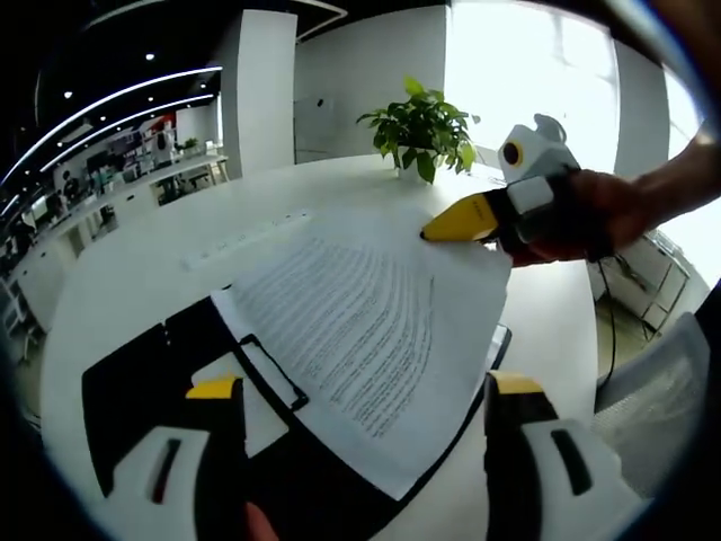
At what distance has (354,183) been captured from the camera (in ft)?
2.386

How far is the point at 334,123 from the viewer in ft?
8.956

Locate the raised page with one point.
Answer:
(372, 327)

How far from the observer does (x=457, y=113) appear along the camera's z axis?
609mm

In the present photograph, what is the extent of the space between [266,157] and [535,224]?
2.916 meters

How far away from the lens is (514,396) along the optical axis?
69 mm

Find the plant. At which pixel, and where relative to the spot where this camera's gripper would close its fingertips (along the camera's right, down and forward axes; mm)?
[423, 126], offset (178, -498, 504)

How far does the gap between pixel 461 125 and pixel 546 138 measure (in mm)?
668

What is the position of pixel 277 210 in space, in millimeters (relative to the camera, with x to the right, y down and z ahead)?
(-204, -141, 525)

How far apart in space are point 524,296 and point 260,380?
354mm

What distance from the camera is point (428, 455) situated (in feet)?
0.428

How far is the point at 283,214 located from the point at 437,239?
0.434m

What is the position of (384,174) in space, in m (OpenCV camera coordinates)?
(0.081, -0.371, 0.867)

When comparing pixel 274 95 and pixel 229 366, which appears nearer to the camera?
pixel 229 366

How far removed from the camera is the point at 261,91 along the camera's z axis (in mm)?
1904

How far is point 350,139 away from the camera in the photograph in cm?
270.4

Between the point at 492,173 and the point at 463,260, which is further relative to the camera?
the point at 492,173

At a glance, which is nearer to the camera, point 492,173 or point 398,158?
point 398,158

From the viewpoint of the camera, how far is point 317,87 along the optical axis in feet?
8.428
